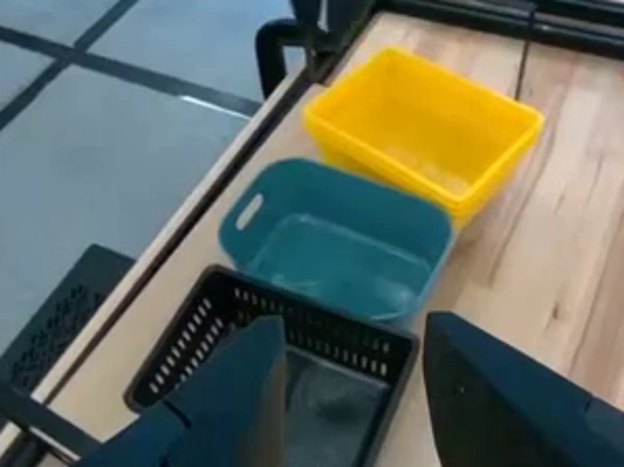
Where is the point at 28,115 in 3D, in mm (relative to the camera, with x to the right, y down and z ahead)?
(-905, -375, 2113)

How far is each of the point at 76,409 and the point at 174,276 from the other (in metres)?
0.128

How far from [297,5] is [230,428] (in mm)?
416

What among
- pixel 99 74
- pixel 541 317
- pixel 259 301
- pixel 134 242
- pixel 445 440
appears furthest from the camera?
pixel 99 74

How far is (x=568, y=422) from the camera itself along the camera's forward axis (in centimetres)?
7.0

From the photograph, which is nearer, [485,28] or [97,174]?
[485,28]

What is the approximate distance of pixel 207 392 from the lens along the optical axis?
0.248 feet

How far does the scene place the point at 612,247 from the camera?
1.901 feet

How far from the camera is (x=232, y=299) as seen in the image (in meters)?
0.480

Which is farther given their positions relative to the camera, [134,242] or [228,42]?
[228,42]

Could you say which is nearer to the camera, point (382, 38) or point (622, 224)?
point (622, 224)

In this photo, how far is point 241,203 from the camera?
1.710 ft

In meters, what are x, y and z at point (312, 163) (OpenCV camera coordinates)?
(-0.001, -0.055, 0.531)

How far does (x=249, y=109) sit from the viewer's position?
6.629ft

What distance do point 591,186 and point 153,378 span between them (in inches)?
16.72

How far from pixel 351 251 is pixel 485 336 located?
0.456 metres

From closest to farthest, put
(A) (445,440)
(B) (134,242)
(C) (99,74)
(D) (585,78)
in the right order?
(A) (445,440), (D) (585,78), (B) (134,242), (C) (99,74)

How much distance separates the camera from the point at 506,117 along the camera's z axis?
1.773 ft

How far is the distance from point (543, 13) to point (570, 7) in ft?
0.099

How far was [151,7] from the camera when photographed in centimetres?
242.9

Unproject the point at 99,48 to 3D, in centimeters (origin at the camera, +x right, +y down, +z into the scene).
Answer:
(-73.5, -63.6, 229.5)

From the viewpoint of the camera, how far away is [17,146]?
2.025 meters

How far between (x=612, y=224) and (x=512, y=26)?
28.3cm
